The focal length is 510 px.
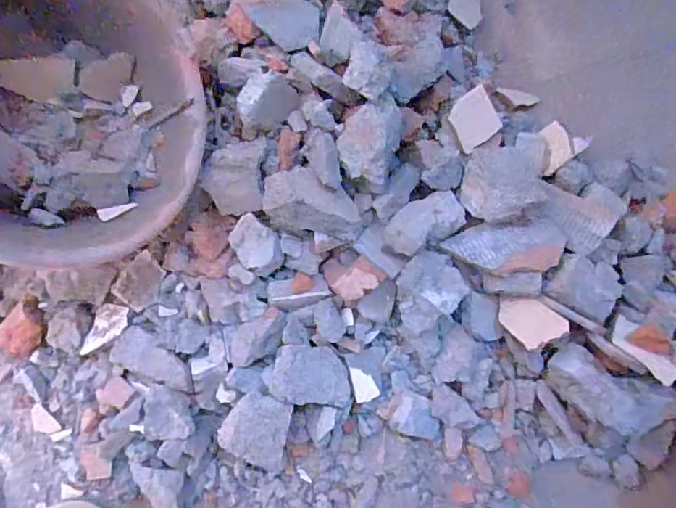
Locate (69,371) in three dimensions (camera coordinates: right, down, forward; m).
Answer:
(-0.261, 0.114, 0.495)

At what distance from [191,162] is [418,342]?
0.257 m

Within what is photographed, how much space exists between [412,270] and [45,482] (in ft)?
1.311

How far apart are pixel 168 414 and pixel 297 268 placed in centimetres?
17.4

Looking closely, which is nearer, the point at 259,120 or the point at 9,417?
the point at 259,120

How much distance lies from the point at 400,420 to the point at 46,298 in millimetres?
360

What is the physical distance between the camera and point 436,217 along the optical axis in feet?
1.460

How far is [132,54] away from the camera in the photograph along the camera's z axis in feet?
1.460

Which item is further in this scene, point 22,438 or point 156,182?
point 22,438

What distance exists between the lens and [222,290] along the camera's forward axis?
464 mm

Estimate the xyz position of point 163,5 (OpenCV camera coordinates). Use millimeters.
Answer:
(-153, -217, 446)

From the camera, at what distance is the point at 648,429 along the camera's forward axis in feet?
1.494

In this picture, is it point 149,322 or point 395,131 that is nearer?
point 395,131

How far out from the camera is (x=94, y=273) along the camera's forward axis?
50.4 centimetres

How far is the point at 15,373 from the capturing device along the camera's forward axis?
0.496 metres

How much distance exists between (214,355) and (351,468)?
164mm

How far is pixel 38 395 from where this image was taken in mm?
492

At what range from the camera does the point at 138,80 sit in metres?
0.446

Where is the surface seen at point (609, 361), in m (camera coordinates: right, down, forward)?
(0.247, 0.098, 0.462)

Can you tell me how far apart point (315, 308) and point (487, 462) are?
0.210 m

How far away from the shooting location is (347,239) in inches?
18.08
